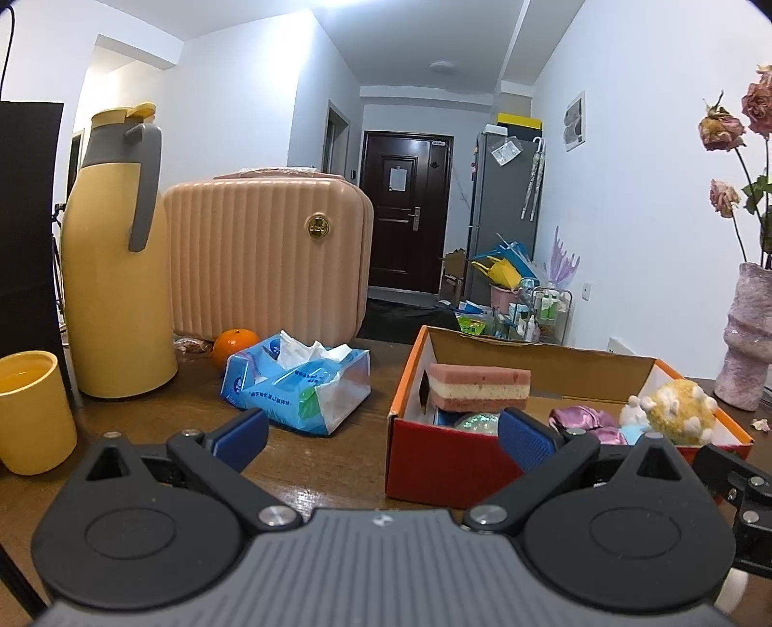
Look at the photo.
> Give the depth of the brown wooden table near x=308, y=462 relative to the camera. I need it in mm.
273 mm
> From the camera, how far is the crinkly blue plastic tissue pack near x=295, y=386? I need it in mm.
316 mm
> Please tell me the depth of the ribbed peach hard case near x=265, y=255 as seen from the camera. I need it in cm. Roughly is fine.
43 cm
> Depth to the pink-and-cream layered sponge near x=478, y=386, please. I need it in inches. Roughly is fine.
10 in
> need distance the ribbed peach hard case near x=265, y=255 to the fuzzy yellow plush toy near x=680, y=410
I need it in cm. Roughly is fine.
47 cm
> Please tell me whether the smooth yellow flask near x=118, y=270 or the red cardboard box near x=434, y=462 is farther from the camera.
The smooth yellow flask
